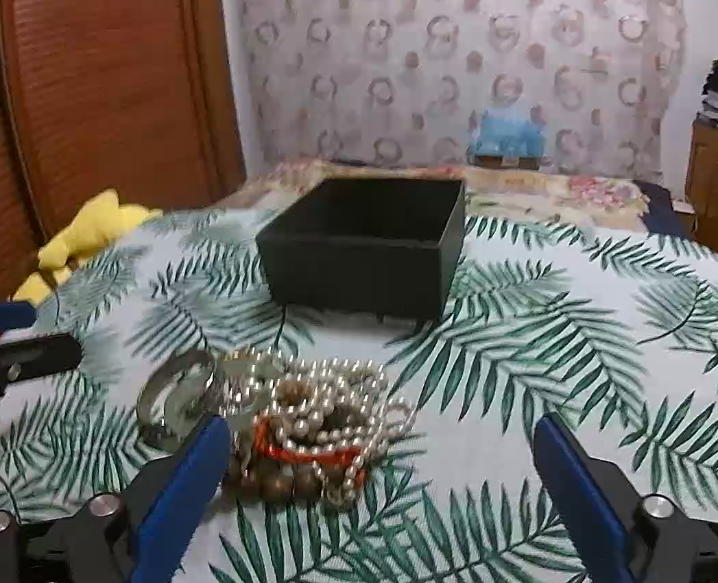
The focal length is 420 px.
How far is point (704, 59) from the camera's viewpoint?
1302mm

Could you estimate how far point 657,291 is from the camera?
27.1cm

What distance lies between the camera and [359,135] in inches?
85.95

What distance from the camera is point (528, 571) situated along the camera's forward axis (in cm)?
13.1

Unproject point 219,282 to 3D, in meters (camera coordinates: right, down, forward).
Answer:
(-0.122, -0.008, 0.356)

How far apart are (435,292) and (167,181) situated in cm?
122.9

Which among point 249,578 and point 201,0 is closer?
point 249,578

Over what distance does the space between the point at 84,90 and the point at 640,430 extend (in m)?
1.266

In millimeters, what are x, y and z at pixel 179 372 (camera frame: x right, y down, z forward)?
(-113, 50, 245)

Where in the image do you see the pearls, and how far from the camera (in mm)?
(314, 400), 195 mm

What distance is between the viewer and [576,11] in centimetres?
147.3

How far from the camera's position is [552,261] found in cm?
32.5

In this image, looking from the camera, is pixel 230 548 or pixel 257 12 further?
pixel 257 12

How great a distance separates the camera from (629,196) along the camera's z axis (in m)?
1.147

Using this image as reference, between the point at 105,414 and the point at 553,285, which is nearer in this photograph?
the point at 105,414

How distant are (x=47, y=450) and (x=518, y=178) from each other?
1433mm

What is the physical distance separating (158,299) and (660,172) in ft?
7.388

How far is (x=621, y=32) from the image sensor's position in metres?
1.422
